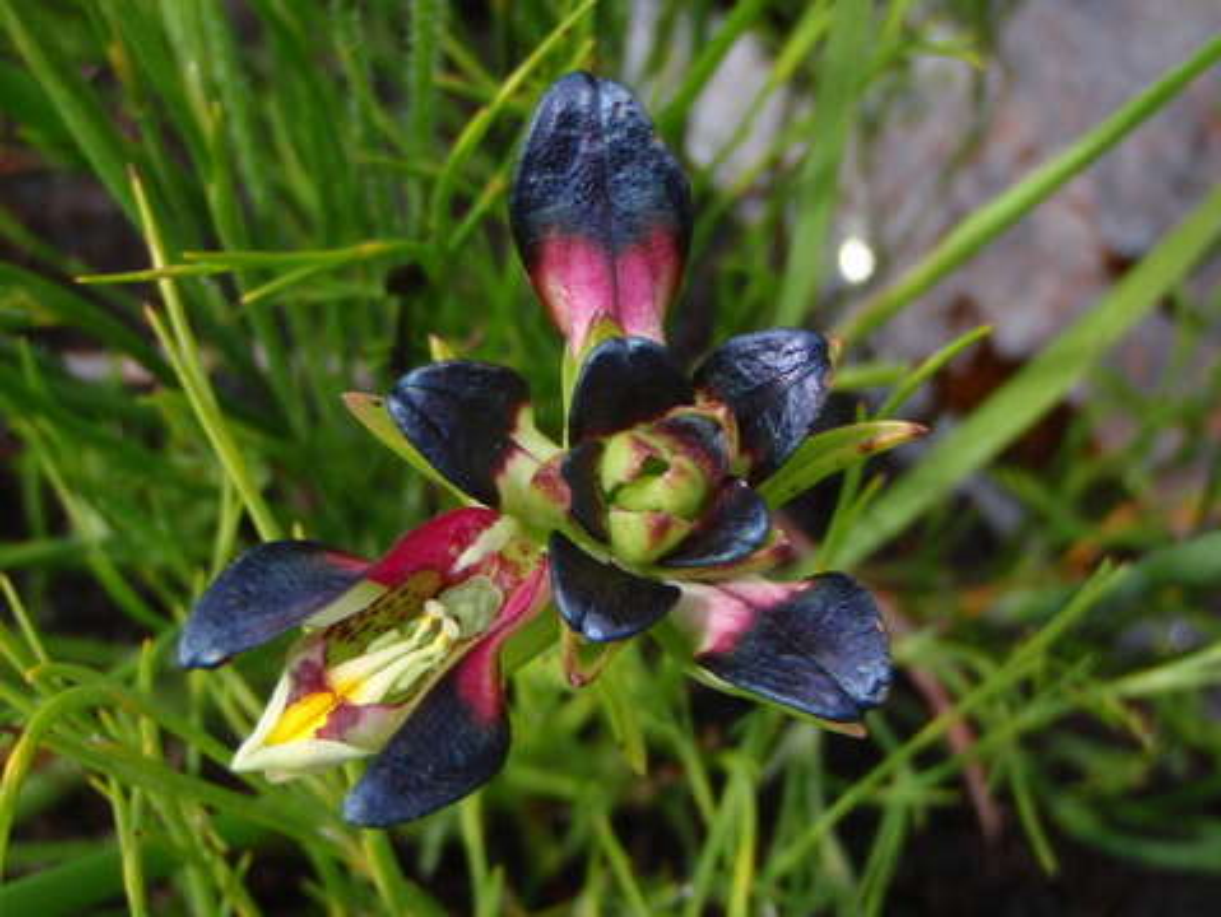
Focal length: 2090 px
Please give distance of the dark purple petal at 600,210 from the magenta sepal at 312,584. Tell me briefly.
The dark purple petal at 600,210 and the magenta sepal at 312,584 are 39 mm apart.

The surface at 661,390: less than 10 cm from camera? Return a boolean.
False

